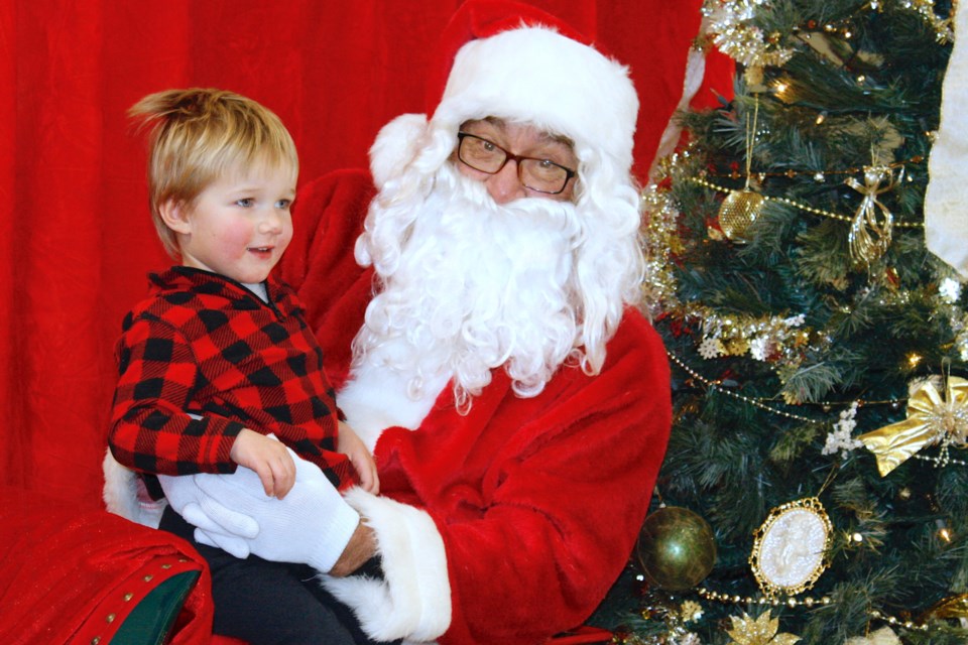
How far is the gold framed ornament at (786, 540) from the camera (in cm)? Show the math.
Endpoints: (791, 501), (791, 596)
Real size ≈ 22.7 cm
Size in the image = 596 - 501 = 95 px
Focal length ≈ 940 px
Depth = focal length · real size / size in the image = 940 · 22.7 / 95 = 224.6 cm
